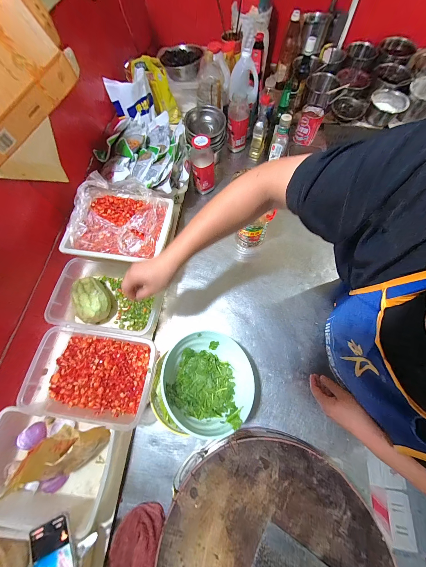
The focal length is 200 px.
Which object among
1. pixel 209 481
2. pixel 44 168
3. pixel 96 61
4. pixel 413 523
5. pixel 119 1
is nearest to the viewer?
pixel 209 481

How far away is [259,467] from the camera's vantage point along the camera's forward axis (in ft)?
1.50

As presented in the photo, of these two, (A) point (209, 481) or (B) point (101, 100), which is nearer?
(A) point (209, 481)

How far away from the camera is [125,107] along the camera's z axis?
79.5cm

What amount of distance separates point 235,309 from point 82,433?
497 millimetres

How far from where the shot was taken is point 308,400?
57.7cm

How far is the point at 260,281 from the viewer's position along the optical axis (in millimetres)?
724

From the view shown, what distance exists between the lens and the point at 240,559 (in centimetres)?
40.5

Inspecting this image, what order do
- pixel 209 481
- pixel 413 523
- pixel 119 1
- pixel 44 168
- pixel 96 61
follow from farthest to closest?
pixel 413 523, pixel 96 61, pixel 119 1, pixel 44 168, pixel 209 481

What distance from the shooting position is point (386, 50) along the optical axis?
42.55 inches

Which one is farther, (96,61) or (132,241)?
(96,61)

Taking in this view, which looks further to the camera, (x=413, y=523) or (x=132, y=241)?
(x=413, y=523)

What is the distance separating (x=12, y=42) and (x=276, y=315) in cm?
85.0

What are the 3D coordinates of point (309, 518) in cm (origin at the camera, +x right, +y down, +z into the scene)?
(20.3, 49.4, 42.4)

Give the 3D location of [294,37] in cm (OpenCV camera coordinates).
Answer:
(36.9, -111.4, 91.8)

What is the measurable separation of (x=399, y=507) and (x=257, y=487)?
1285 mm

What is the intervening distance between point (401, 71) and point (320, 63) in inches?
16.80

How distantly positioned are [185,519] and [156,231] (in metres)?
0.67

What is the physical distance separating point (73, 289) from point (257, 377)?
2.007ft

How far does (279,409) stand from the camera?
574 millimetres

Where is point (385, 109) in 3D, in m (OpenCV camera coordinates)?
(0.826, -0.832, 0.969)

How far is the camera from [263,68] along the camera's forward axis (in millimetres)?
855

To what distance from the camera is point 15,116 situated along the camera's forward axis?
39.3cm
